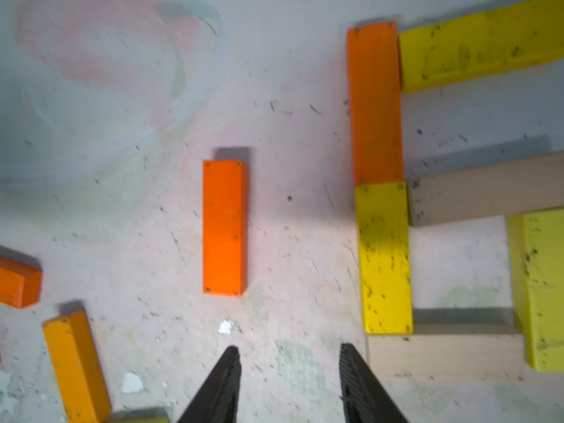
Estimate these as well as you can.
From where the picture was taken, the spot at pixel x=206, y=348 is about 0.188 m away.
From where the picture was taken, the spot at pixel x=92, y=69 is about 0.198 m away.
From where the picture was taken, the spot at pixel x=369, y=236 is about 0.150 m away.
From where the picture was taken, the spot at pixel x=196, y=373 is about 0.190 m away.
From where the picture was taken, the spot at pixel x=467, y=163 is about 0.153 m away.
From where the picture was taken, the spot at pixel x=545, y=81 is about 0.145 m away.
